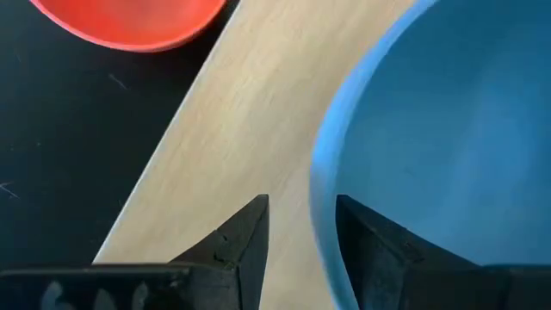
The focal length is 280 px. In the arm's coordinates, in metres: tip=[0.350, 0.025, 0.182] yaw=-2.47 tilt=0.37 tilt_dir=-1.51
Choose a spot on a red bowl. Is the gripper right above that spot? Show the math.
Red bowl: at (126, 25)
Spot straight below the gripper: (284, 192)
Gap right in the image ≈ -0.108 m
Gap up in the image ≈ 0.128 m
Image right, in the arm's axes = (cos(yaw), sin(yaw)) = (cos(-2.47), sin(-2.47)) = (-0.783, -0.622)
Image up, in the arm's axes = (-sin(yaw), cos(yaw)) = (0.622, -0.783)
Move = gap right × image right + gap up × image up = -0.108 × (-0.783, -0.622) + 0.128 × (0.622, -0.783) = (0.164, -0.033) m
Target = tip + move = (0.350, 0.025) + (0.164, -0.033) = (0.514, -0.008) m
Length of the move = √(0.164² + (-0.033)²) = 0.167 m
Lined up (within 0.02 m)? 0.167 ≥ 0.02, so no
